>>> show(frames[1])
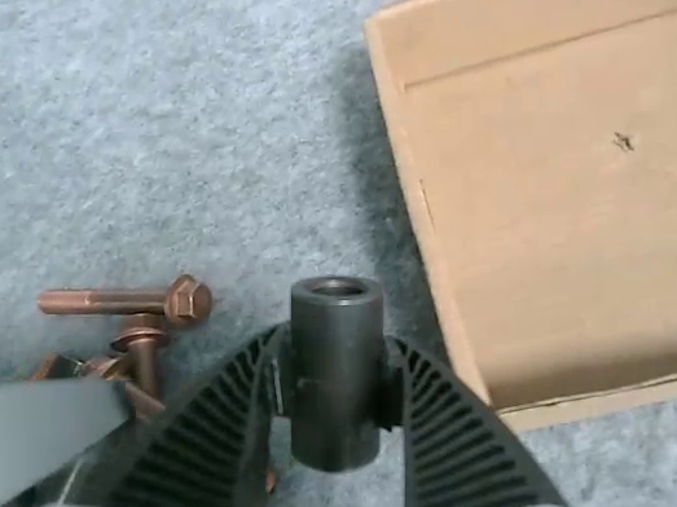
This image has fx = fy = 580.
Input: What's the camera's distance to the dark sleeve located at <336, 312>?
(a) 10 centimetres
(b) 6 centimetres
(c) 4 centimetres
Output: a
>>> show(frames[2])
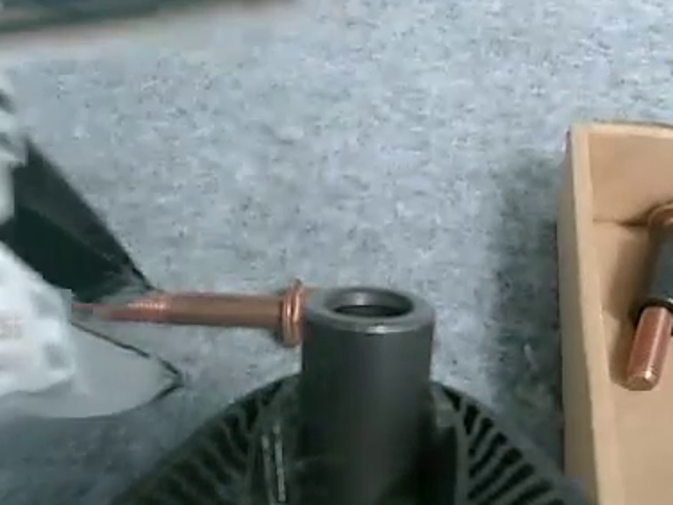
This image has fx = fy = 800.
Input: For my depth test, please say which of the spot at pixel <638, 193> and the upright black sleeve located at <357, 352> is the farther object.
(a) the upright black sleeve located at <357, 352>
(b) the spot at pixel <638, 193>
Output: b
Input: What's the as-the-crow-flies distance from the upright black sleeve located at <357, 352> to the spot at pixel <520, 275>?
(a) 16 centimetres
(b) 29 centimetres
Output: a
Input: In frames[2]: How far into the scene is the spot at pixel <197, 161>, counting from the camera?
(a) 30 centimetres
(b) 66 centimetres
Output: a
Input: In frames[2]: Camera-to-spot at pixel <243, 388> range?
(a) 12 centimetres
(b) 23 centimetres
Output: b
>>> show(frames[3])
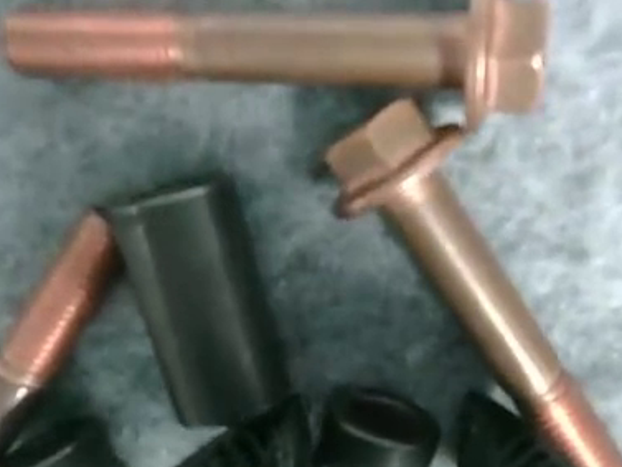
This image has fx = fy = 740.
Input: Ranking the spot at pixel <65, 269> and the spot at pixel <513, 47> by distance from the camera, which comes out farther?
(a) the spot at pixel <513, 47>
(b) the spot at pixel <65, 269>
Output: b
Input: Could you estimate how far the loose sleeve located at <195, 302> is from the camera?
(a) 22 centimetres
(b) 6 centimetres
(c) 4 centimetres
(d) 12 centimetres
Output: d
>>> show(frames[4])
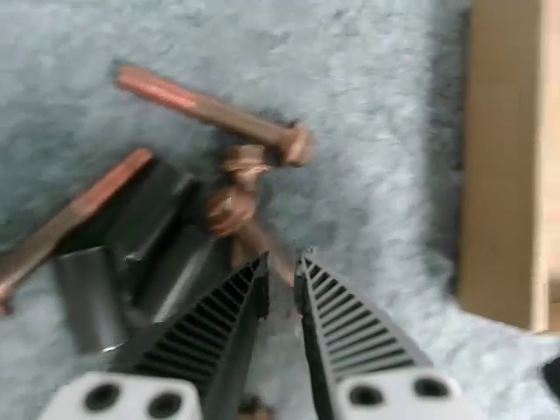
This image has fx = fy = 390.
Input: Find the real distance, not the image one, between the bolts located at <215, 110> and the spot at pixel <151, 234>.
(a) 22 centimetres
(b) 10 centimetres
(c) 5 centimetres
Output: c
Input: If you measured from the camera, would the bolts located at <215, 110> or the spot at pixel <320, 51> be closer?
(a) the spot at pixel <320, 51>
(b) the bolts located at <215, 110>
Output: b
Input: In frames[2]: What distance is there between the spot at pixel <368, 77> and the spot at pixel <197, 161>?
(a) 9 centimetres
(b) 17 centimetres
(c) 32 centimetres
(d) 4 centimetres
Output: a
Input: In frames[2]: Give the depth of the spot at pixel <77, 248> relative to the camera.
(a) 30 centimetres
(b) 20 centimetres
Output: b
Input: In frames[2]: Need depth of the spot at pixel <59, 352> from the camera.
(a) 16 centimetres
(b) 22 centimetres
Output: a
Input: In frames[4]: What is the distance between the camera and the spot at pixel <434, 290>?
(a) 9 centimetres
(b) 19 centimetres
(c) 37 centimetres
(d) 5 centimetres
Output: b
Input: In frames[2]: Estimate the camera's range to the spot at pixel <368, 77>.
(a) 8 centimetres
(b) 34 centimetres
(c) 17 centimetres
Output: b
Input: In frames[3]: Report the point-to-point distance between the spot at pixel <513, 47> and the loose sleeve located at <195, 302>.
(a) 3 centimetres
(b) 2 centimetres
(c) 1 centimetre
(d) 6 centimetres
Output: d
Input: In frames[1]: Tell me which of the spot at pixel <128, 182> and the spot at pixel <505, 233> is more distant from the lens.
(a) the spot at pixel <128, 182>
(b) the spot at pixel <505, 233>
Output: a
